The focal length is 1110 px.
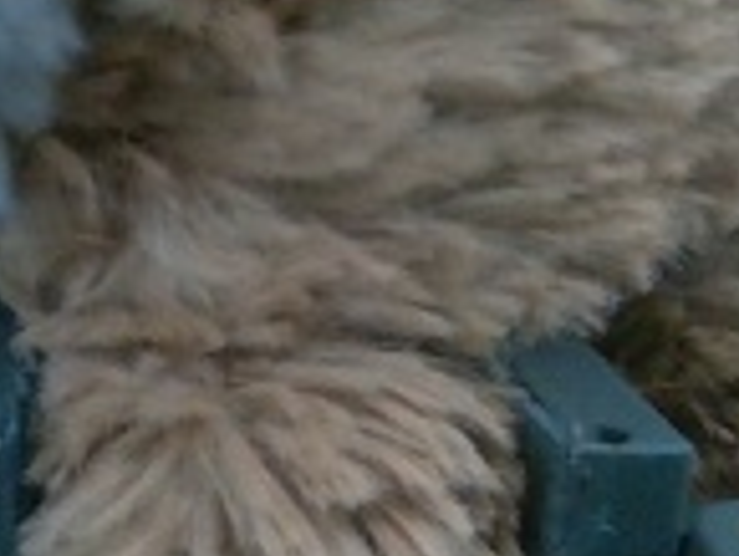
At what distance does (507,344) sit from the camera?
0.089m

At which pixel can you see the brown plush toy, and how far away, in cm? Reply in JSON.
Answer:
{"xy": [481, 63], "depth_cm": 8.1}

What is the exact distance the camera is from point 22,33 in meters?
0.074

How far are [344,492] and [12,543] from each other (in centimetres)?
2.3

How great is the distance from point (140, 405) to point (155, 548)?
0.010 meters

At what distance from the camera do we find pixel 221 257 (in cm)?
8.0

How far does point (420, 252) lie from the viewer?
0.084 metres

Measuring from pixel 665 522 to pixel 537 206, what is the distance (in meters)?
0.024

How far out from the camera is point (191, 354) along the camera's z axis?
8.0 cm

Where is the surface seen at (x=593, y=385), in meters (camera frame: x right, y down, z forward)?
(0.016, 0.008, 0.086)

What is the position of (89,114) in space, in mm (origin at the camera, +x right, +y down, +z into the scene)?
(-21, -12, 80)

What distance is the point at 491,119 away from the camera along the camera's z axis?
8.3 cm

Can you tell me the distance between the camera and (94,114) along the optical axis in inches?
3.14

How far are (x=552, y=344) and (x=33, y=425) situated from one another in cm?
4.0

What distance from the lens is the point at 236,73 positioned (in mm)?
79
